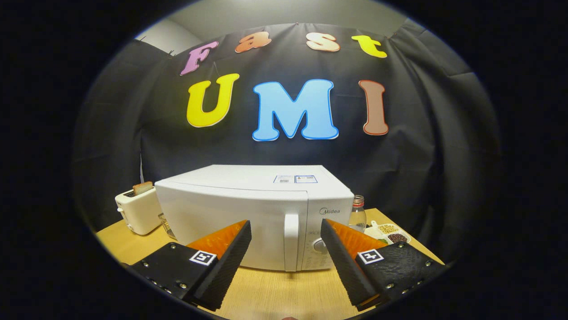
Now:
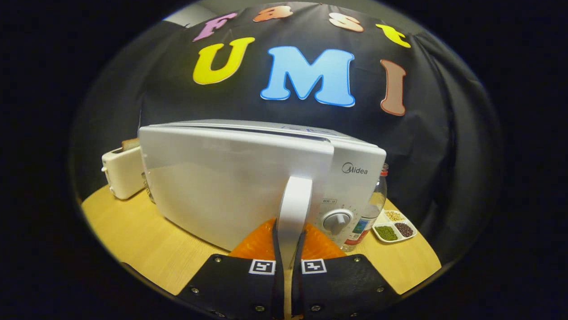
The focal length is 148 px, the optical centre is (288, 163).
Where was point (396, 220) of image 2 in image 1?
[390, 232]
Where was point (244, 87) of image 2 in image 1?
[236, 128]
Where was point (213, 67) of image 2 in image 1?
[204, 109]
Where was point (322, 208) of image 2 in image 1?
[310, 237]
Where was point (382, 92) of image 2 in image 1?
[364, 115]
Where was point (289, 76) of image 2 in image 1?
[276, 115]
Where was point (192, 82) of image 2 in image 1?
[187, 124]
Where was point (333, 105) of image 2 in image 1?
[319, 139]
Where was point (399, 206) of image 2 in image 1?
[394, 217]
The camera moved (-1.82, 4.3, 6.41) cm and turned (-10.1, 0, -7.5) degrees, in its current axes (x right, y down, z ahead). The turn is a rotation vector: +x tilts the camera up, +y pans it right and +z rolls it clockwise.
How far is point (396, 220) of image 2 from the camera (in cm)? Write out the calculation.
In image 1: (390, 232)
Lens distortion: too large to triangulate
Estimated depth ≈ 30.6 cm
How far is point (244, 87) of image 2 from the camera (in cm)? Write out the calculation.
In image 1: (236, 128)
Lens distortion: too large to triangulate
Estimated depth ≈ 48.8 cm
